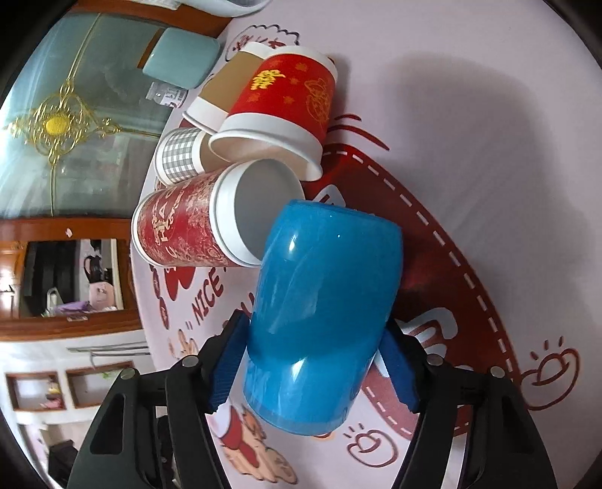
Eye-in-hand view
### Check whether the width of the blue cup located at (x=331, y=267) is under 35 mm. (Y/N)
N

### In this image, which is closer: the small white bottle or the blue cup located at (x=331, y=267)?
The blue cup, I think.

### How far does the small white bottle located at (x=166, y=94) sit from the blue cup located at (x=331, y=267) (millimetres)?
I get 508 mm.

